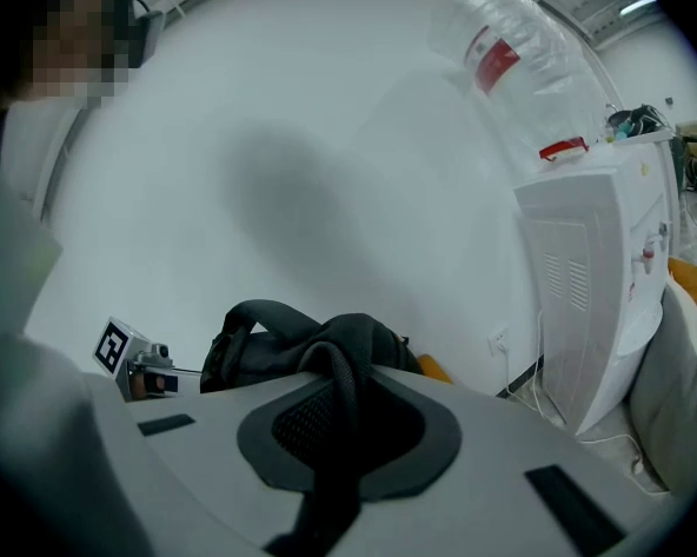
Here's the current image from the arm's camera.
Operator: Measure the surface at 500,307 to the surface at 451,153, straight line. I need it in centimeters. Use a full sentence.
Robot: The 3D distance between the surface at 500,307 and the surface at 451,153 comes to 48.8 cm.
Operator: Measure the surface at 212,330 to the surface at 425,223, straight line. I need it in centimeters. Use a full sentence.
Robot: The 3D distance between the surface at 212,330 and the surface at 425,223 comes to 68.2 cm.
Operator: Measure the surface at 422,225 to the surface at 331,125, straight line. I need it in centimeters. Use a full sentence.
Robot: The 3D distance between the surface at 422,225 and the surface at 331,125 comes to 34.5 cm.
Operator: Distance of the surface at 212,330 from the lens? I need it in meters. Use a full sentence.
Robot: In this image, the depth of the surface at 212,330 is roughly 0.459 m.
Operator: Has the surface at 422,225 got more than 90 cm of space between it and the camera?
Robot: No
